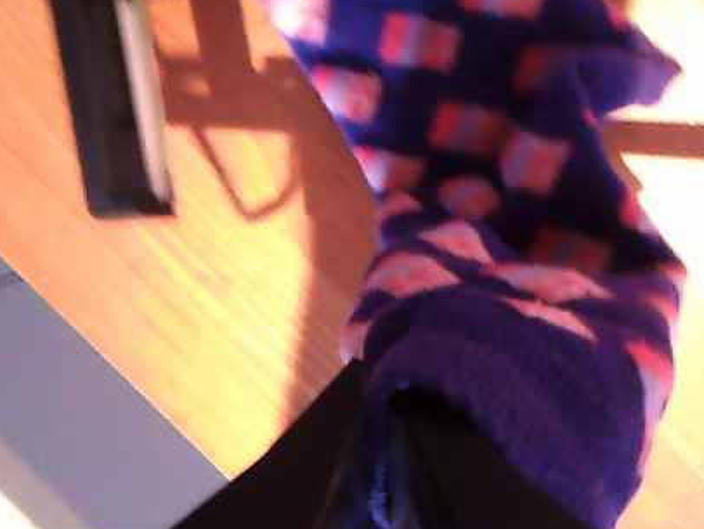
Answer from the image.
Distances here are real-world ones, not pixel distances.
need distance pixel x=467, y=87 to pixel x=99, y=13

Just about 4.1 in.

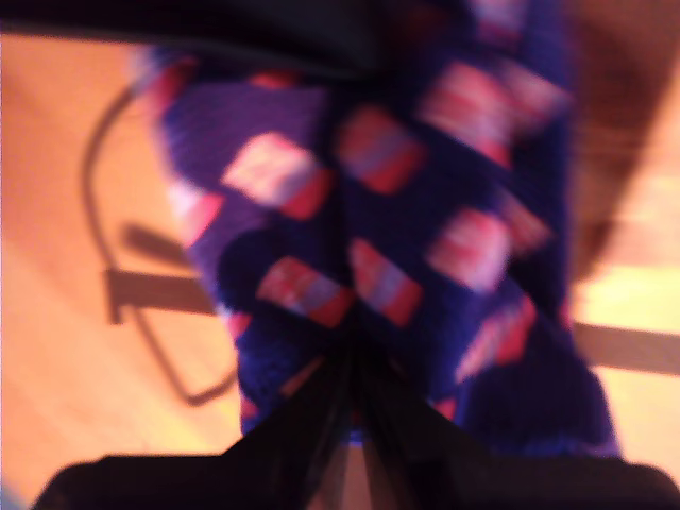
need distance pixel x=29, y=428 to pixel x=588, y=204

Just about 7.7 in.

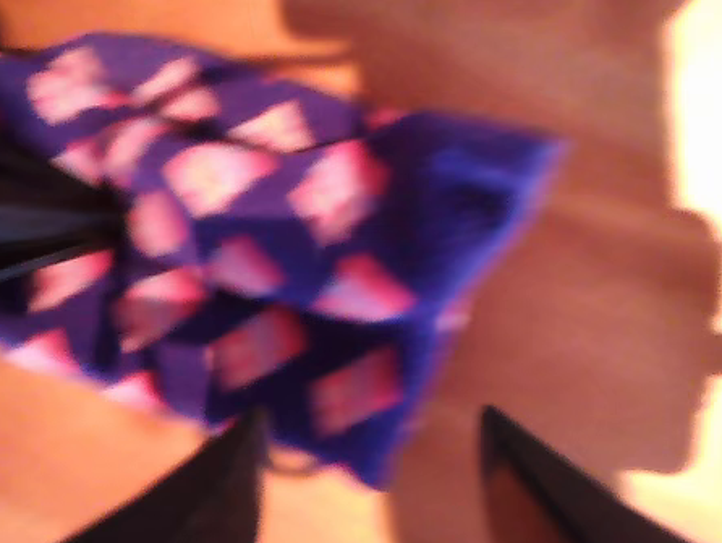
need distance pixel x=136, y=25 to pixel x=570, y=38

Just about 4.4 in.

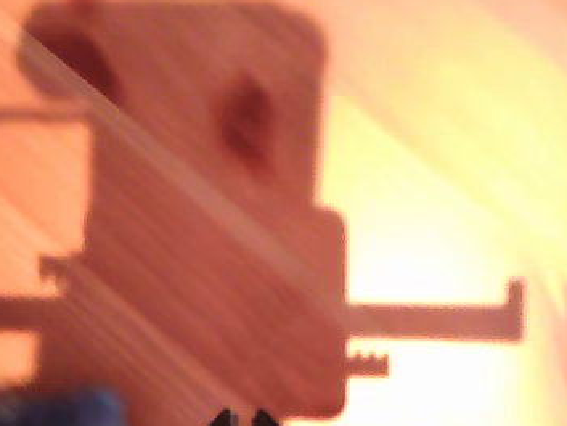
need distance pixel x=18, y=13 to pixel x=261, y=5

Just about 3.0 in.

